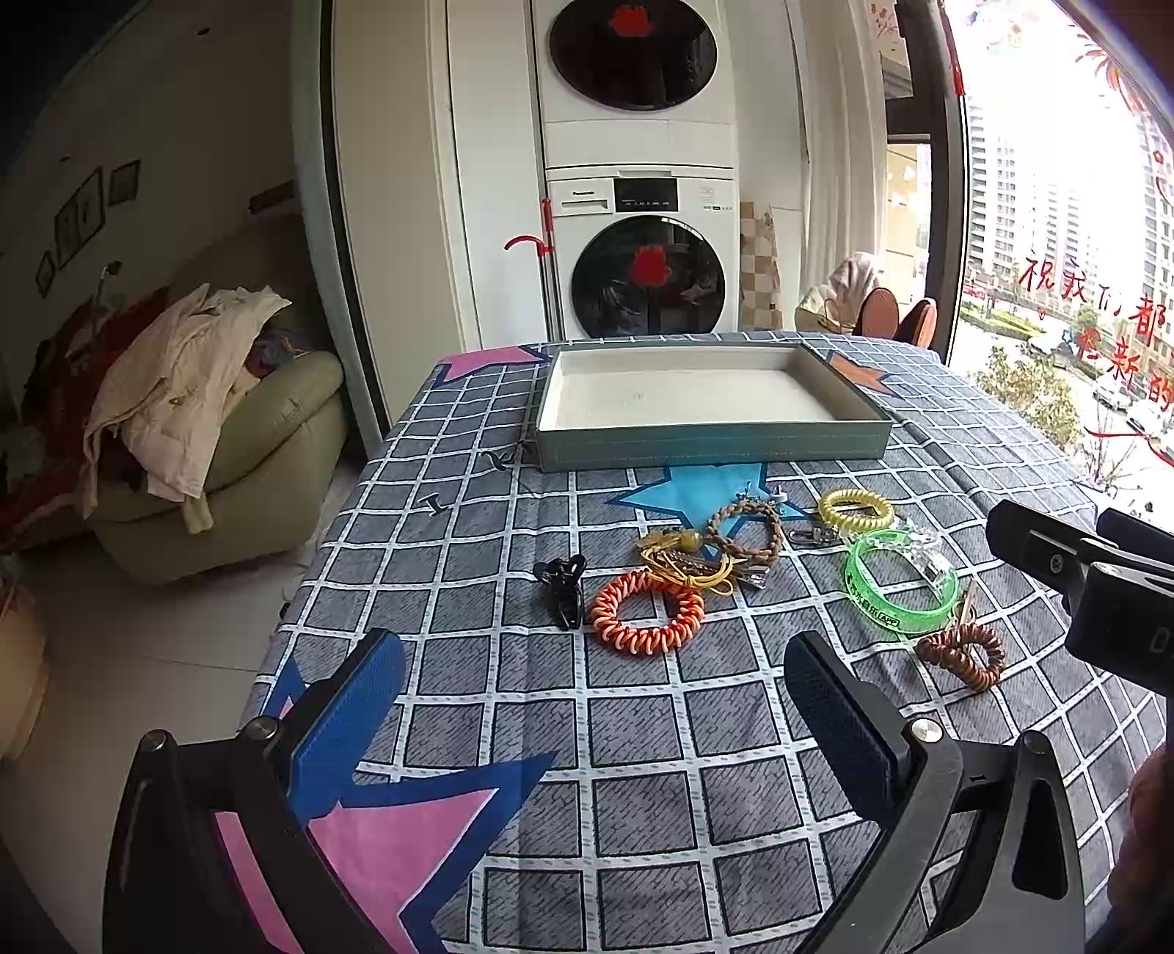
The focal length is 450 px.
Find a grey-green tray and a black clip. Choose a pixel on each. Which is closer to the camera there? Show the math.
Grey-green tray: at (617, 402), depth ~ 43.4 cm
Black clip: at (560, 574), depth ~ 22.6 cm
Depths: 22.6 < 43.4
Closer to the camera: black clip
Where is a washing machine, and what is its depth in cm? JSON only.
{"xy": [617, 114], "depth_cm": 96.5}
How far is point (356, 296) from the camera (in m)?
0.98
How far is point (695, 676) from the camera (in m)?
0.20
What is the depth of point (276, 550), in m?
0.98
